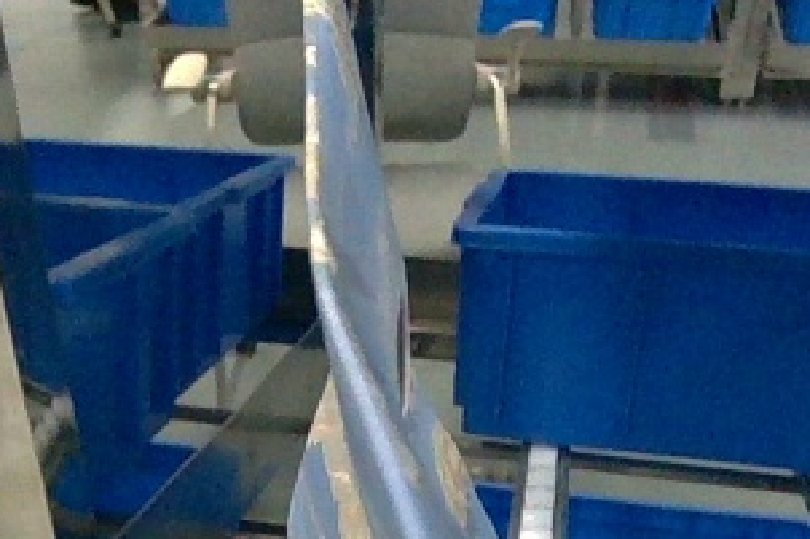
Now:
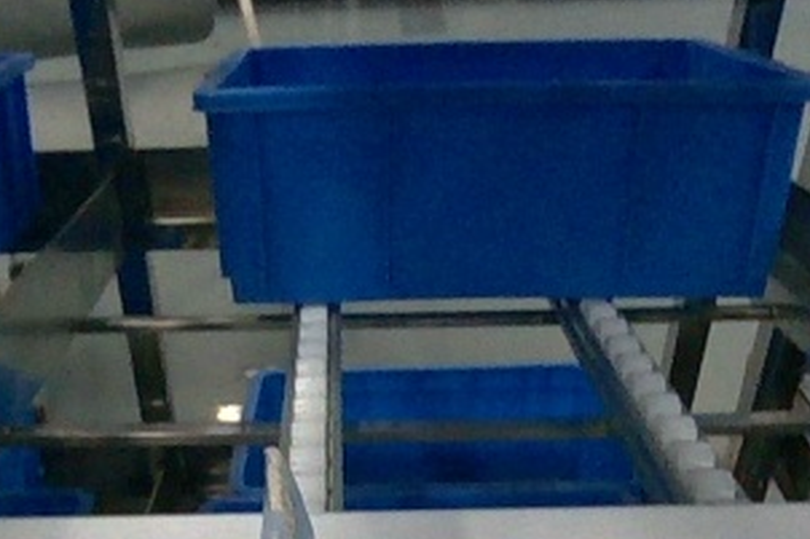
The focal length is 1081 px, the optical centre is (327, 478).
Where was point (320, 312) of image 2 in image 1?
[550, 455]
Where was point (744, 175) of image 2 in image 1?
out of view
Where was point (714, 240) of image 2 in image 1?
out of view
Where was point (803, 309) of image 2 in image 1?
out of view
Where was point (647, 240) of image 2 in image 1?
out of view
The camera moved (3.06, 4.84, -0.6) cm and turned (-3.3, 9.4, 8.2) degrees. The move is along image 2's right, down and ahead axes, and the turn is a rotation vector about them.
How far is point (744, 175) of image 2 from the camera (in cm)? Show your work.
Same point in image 1: out of view, so can't triangulate
Depth ≈ 80.2 cm
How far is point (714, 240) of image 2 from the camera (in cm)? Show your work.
Same point in image 1: out of view, so can't triangulate
Depth ≈ 82.7 cm
